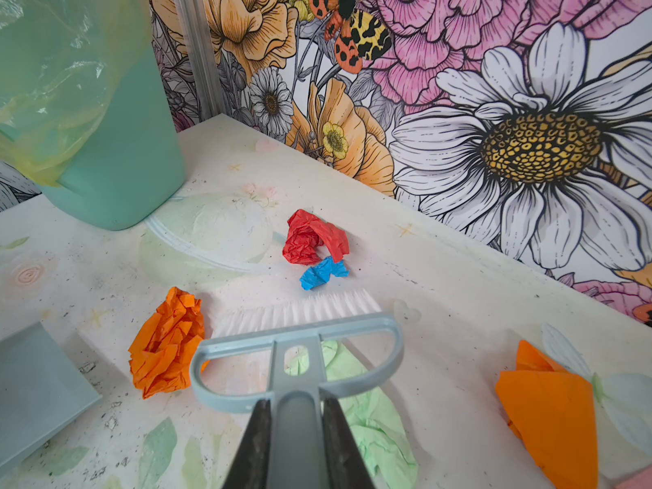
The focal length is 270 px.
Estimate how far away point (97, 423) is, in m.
0.263
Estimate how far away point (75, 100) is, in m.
0.265
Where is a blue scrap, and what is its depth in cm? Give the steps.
Position in the image: (322, 273)
Endpoints: (300, 279), (344, 264)
Span in pixels = sqrt((344 - 300)**2 + (279 - 264)**2) = 46 px
Real span ~ 6.0 cm
Distance from the camera = focal length * real span / span in pixels = 270 * 6.0 / 46 = 35.2 cm
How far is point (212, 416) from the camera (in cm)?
26.5
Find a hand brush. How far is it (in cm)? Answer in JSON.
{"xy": [295, 334], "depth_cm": 12.3}
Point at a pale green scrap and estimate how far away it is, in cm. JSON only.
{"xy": [371, 415], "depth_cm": 24.2}
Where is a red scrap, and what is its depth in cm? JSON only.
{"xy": [311, 241], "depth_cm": 36.7}
